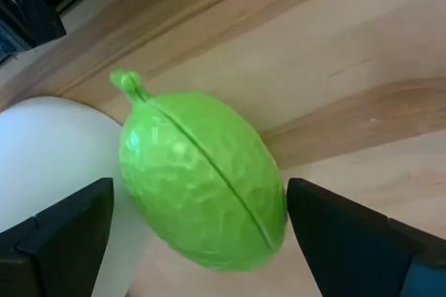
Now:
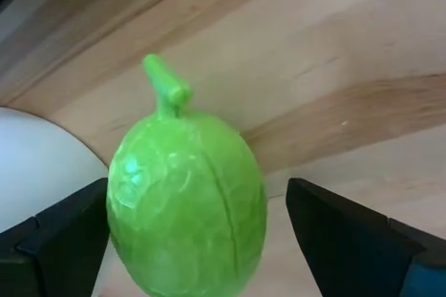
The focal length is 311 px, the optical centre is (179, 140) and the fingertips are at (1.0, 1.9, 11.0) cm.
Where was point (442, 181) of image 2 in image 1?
out of view
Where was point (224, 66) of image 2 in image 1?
[263, 66]
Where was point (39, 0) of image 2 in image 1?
[107, 1]
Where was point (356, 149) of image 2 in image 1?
[382, 145]
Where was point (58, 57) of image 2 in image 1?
[115, 53]
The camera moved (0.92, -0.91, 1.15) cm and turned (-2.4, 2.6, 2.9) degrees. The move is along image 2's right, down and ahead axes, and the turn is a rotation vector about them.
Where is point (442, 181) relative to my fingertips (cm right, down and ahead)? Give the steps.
Match in image 1: out of view, so can't triangulate
Depth by eye: about 9.6 cm
Right of the camera: about 8.3 cm
Down from the camera: about 1.3 cm
From the fingertips = (right, down, depth) - fingertips = (8.3, 1.3, 9.6) - (1.0, 1.9, 11.0) = (7.3, -0.6, -1.4) cm
Between the fingers? no
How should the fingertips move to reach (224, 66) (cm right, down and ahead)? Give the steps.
Match in image 1: (263, 66)
Lens distortion: small
Corrected for the turn = (263, 66) rotated by (2.4, -2.6, -2.9) degrees = (245, 49)
Disparity in x = 245 - 224 = 21 px
Pixels from centre = 245 - 179 = 66 px
Depth = (focal length * move right - pixels from centre * move ahead) / disparity = (311 * 0.92 - 66 * 1.15) / 21 = (286.12 - 75.9) / 21 = 210.22 / 21 = 10.0 cm
Right of the camera = (x - centre x) * depth / focal length = (224 - 179) * 10.0 / 311 = 1.4 cm
Down from the camera = (y - centre y) * depth / focal length = (66 - 140) * 10.0 / 311 = -2.4 cm
From the fingertips = (right, down, depth) - fingertips = (1.4, -2.4, 10.0) - (1.0, 1.9, 11.0) = (0.4, -4.3, -1.0) cm
Between the fingers? no
